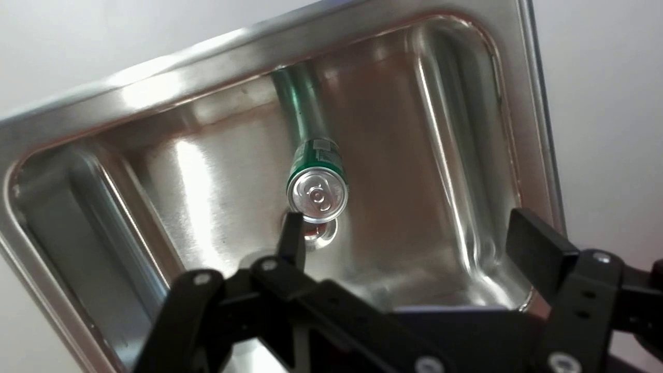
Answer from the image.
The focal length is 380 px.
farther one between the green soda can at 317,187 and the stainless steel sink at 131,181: the stainless steel sink
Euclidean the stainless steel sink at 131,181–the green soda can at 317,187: 21.7 centimetres
